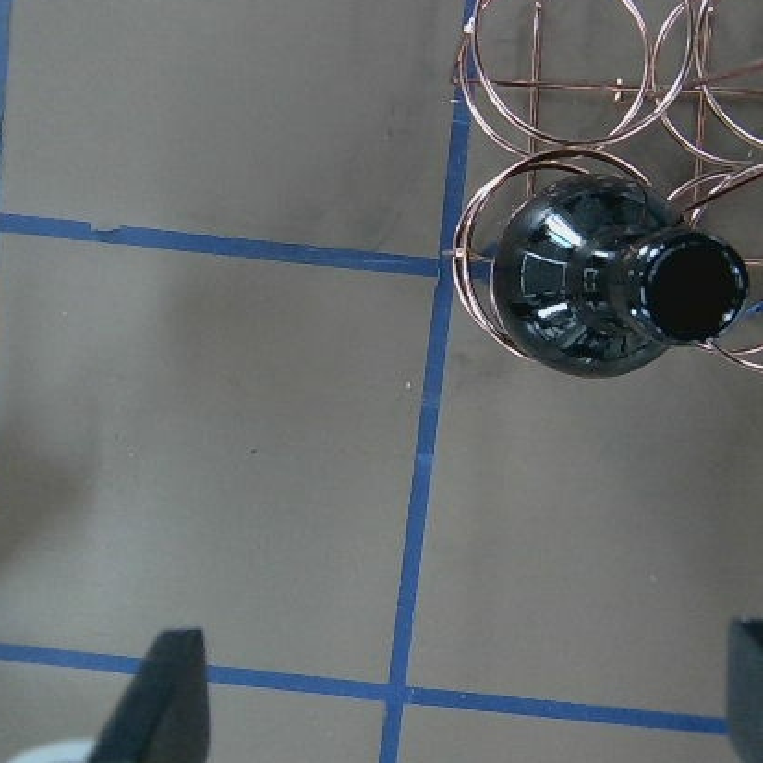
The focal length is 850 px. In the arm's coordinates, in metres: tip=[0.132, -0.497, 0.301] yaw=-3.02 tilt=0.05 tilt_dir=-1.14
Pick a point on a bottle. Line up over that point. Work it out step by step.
Bottle: at (601, 281)
Spot straight below the gripper: (430, 407)
Error right in the picture ~ 0.047 m
Error up in the picture ~ 0.067 m
Picture right, in the arm's axes = (cos(yaw), sin(yaw)) = (cos(-3.02), sin(-3.02)) = (-0.993, -0.121)
Picture up, in the arm's axes = (-sin(yaw), cos(yaw)) = (0.121, -0.993)
Move = error right * picture right + error up * picture up = 0.047 * (-0.993, -0.121) + 0.067 * (0.121, -0.993) = (-0.039, -0.072) m
New position = tip + move = (0.132, -0.497) + (-0.039, -0.072) = (0.093, -0.569) m
Distance to move = sqrt((-0.039)**2 + (-0.072)**2) = 0.082 m
Lined up before the move (within 0.02 m)? 0.082 >= 0.02, so no
